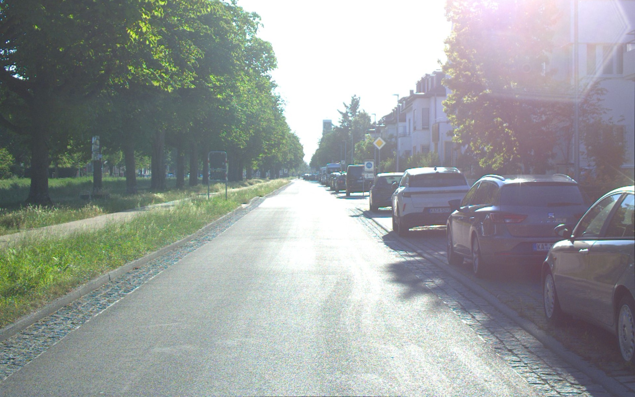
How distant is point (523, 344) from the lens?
10.0 metres

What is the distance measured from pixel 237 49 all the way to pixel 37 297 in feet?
145

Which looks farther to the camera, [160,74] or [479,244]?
[160,74]

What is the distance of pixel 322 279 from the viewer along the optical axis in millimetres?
15239

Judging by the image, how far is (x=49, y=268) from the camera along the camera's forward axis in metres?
13.8

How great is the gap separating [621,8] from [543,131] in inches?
201

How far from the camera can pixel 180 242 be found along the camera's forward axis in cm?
2289

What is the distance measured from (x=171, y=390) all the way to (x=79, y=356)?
5.96 feet

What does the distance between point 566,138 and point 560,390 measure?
28643 millimetres

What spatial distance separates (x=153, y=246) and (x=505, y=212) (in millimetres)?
7526

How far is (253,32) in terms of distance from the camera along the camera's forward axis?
208 feet

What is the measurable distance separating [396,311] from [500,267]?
12.4 feet

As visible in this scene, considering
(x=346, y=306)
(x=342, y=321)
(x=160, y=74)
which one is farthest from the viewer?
(x=160, y=74)

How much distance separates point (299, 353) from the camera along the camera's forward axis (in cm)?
921

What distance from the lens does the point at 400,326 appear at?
10.9 m

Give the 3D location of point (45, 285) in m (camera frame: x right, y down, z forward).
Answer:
(-3.17, 1.06, 13.27)

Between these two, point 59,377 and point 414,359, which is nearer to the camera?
point 59,377

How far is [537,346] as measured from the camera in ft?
32.5

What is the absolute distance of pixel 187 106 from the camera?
56.5m

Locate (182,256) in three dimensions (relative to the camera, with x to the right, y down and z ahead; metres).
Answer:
(-2.33, 1.08, 19.88)

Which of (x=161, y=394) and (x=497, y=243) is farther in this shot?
(x=497, y=243)

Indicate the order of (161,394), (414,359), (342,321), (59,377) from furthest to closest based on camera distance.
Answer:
(342,321) > (414,359) > (59,377) > (161,394)

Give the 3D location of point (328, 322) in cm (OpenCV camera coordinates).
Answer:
(12, 123, 1097)
